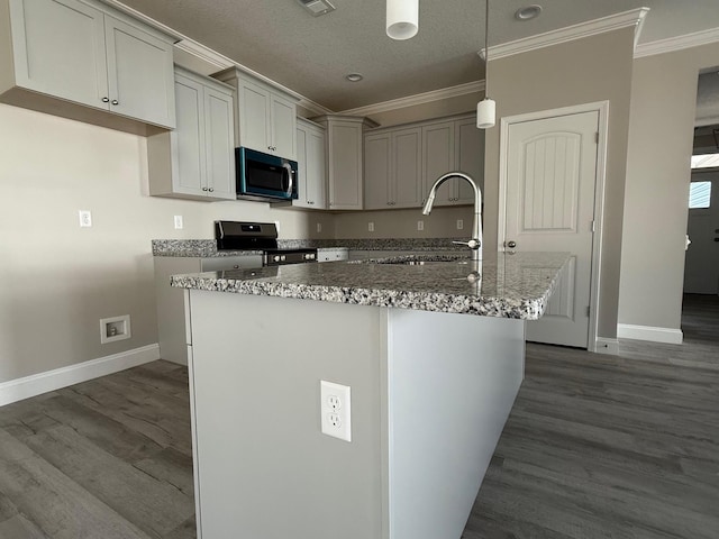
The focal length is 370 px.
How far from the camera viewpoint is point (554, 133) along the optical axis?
10.3 ft

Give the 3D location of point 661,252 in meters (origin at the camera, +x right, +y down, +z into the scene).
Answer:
(2.67, -0.15, 3.29)

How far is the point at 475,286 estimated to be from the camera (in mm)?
682

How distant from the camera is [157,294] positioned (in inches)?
117

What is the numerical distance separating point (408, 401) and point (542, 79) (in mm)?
3347

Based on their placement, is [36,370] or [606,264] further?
[606,264]

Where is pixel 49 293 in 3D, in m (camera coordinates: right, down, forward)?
(-2.00, 0.16, 2.40)

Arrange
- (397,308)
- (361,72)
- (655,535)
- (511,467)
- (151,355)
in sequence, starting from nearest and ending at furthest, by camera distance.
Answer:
(397,308), (655,535), (511,467), (151,355), (361,72)

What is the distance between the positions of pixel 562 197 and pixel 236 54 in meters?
3.12

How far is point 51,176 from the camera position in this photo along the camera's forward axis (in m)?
2.38

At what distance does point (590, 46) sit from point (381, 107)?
2297mm

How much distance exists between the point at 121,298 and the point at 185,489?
184 centimetres

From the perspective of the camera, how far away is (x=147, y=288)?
2.94 meters

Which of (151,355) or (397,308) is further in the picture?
(151,355)

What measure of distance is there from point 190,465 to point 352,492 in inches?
45.1

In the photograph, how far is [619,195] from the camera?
294 cm

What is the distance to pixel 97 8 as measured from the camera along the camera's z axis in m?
2.25

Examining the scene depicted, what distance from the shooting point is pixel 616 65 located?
288 centimetres

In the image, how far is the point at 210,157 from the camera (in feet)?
10.0

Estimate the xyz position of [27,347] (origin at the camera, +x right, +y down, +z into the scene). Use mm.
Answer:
(-2073, 488, 2322)

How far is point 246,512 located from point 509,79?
143 inches

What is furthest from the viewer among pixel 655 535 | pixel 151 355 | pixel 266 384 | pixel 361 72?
pixel 361 72

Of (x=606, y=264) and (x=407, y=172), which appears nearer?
(x=606, y=264)
